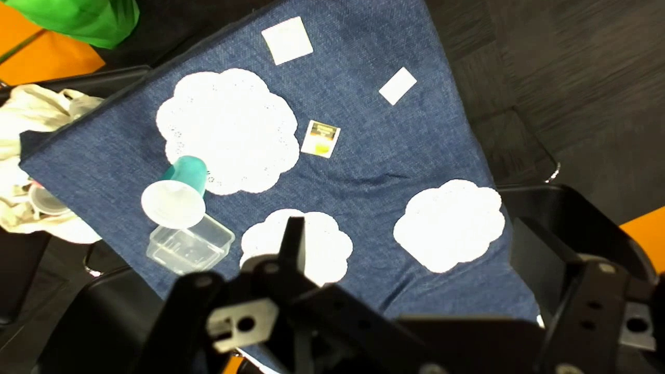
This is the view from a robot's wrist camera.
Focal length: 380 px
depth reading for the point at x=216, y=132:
68.9 centimeters
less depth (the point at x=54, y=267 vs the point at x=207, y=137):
The point at x=207, y=137
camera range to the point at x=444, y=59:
66.1 centimeters
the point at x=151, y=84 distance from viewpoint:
63.1 centimeters
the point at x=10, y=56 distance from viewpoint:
116.2 centimeters
